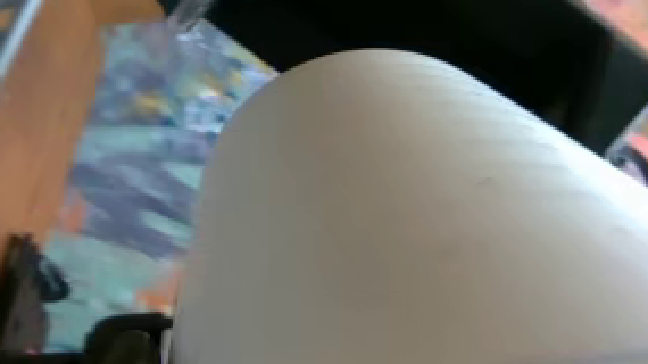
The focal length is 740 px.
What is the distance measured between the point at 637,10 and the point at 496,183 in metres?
1.14

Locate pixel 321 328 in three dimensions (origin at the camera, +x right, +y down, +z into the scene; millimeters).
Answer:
(-1, 13, 69)

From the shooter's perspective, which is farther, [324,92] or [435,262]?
[324,92]

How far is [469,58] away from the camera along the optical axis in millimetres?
219

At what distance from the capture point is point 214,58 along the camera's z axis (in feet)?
3.45

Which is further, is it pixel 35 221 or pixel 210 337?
pixel 35 221

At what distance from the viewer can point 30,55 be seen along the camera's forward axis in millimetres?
733

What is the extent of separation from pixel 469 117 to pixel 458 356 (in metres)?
0.05

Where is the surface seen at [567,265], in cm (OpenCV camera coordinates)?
(2.1, 0.7, 7.2)

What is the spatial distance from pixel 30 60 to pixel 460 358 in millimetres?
755

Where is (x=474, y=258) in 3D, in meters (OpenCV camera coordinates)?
(0.013, 0.007, 0.073)

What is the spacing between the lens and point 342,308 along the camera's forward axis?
70 mm

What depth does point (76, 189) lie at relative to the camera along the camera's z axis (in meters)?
1.19

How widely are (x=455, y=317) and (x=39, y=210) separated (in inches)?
28.52

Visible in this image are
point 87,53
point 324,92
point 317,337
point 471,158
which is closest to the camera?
point 317,337

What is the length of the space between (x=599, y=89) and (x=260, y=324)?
0.479ft

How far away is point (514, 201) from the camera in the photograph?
0.270 feet

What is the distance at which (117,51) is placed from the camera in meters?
1.03

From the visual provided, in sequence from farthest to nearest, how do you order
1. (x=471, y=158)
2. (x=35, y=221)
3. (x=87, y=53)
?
1. (x=87, y=53)
2. (x=35, y=221)
3. (x=471, y=158)

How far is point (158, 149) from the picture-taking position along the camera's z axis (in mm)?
1152

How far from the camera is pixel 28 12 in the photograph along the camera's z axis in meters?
0.52

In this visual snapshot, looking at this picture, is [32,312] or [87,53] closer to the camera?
[32,312]
